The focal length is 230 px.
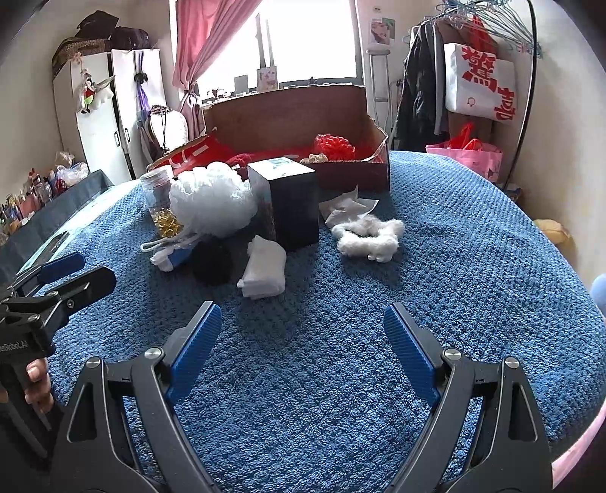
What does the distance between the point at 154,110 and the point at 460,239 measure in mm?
2163

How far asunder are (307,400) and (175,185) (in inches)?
7.55

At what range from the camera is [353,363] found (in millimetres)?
113

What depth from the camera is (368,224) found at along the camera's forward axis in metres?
0.206

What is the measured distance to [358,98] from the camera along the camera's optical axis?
1.335ft

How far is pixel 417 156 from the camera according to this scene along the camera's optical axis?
41.6cm

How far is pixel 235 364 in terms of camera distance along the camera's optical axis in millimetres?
118

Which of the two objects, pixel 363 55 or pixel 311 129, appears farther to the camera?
pixel 363 55

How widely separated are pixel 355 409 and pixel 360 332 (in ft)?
0.158

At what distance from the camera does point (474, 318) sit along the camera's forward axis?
0.118 meters

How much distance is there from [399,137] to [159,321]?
1213 mm

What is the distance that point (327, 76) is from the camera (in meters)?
1.597

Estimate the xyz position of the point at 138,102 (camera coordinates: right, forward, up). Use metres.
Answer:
(-1.397, 1.368, 1.194)

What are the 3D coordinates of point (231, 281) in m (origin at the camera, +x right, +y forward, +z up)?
(-0.054, 0.175, -0.031)

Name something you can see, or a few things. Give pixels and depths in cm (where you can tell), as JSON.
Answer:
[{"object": "white wardrobe", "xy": [102, 124]}, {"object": "dark box", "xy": [289, 204], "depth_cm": 17.9}, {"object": "folded white cloth", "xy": [263, 269], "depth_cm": 15.6}, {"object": "white fluffy scrunchie", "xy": [369, 234]}, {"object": "white mesh bath puff", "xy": [212, 204]}, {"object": "black fuzzy ball", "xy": [212, 262], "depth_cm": 16.6}]

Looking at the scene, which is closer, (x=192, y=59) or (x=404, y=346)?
(x=404, y=346)

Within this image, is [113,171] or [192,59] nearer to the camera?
[113,171]

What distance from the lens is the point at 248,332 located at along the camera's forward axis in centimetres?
13.6
